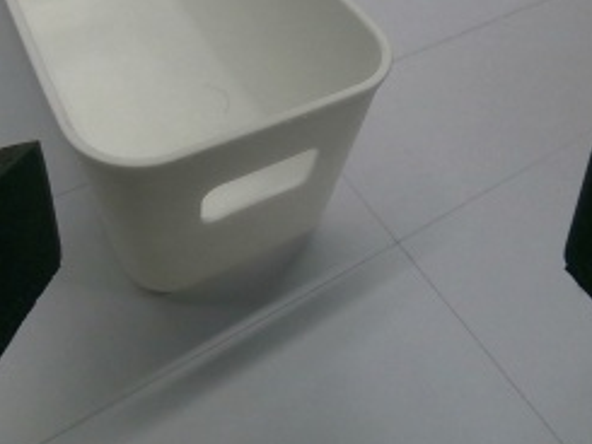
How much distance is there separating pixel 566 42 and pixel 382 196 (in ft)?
0.58

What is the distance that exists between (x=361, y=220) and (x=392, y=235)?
0.050ft

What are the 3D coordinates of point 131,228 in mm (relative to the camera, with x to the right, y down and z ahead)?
(-49, 2, 156)

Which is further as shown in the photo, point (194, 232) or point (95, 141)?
point (95, 141)

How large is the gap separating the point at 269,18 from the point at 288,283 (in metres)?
0.11

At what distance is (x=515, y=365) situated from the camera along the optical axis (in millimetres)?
210

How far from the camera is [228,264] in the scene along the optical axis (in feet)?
0.68

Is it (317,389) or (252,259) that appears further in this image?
(252,259)

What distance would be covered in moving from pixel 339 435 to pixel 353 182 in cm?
11.2

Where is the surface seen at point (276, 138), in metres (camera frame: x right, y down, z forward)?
(-0.005, -0.023, 0.143)

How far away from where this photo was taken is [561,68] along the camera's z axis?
0.31 m

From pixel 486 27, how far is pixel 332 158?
0.20 meters

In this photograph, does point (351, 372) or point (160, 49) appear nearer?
point (351, 372)

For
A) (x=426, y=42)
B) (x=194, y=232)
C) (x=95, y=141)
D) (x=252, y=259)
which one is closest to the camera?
(x=194, y=232)

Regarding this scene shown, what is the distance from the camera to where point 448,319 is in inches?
8.53

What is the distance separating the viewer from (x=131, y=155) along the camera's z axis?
0.788ft

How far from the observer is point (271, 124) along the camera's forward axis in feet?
0.45

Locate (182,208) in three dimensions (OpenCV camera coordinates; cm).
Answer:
(-3.3, -0.4, 15.0)

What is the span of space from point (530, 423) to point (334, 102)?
143 mm

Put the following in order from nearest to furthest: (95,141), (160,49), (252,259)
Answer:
(252,259) < (95,141) < (160,49)

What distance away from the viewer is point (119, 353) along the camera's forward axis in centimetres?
19.4

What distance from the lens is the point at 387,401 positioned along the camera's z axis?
19.6 cm

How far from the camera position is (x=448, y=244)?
0.773 feet
